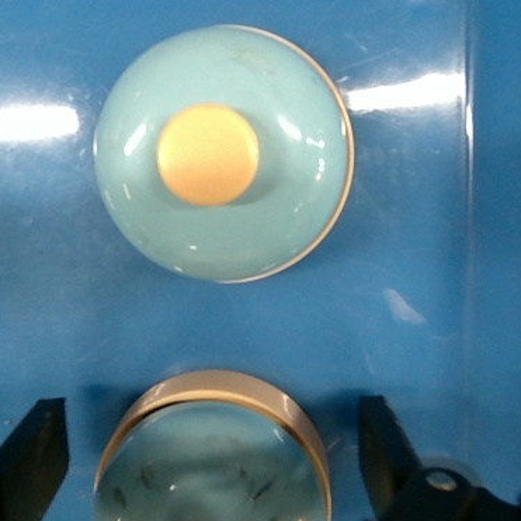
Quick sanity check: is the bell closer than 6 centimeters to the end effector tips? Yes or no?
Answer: No.
